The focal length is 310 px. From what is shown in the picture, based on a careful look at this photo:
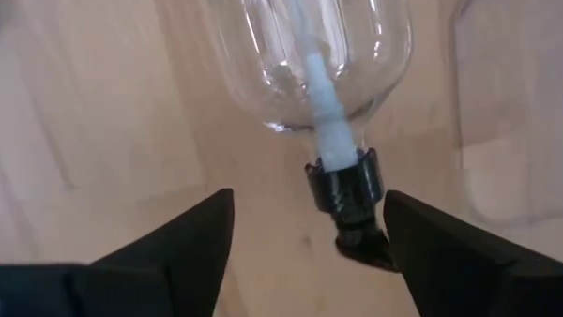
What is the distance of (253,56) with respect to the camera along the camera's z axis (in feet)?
0.501

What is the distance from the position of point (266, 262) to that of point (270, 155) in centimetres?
6.2

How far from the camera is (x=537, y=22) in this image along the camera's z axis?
167 millimetres

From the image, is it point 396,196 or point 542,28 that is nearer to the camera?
point 396,196

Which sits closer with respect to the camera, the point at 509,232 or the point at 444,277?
the point at 444,277

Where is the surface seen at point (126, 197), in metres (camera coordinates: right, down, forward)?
(-0.081, 0.020, 0.158)

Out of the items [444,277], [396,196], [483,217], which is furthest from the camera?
[483,217]

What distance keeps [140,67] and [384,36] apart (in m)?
0.125

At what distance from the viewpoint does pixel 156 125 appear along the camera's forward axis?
15.4 centimetres

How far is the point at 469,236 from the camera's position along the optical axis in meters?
0.070

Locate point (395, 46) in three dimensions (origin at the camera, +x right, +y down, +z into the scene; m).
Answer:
(0.060, -0.059, 0.160)

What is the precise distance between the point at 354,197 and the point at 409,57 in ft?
0.295

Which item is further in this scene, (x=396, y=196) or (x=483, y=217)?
(x=483, y=217)

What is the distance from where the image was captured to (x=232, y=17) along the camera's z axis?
0.149 m

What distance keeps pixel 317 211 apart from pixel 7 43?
0.171 metres

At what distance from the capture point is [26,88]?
14.4 cm

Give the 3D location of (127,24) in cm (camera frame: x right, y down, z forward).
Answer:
(-7.3, -6.4, 14.4)

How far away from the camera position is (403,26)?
0.159 meters

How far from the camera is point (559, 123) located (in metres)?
0.179

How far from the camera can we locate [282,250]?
17.3 centimetres

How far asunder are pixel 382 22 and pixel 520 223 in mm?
151

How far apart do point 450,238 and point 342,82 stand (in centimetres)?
10.2

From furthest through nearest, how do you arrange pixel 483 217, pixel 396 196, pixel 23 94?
pixel 483 217 → pixel 23 94 → pixel 396 196
